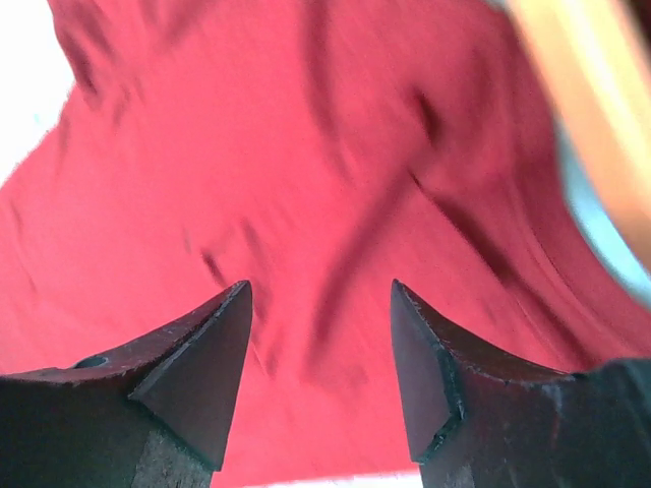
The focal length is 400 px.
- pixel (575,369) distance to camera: 21.2 cm.
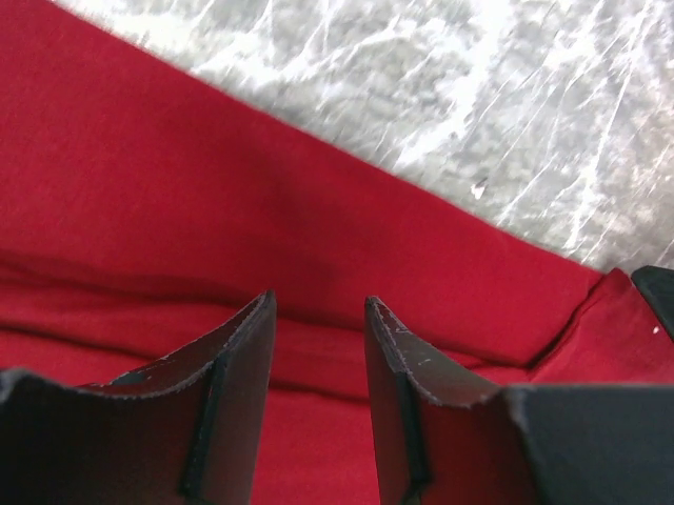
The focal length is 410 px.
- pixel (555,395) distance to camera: 3.3 cm.
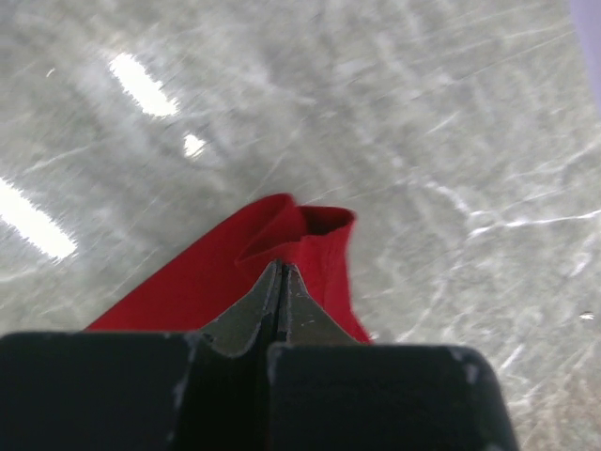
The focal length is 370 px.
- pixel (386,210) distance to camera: 26.1 cm.
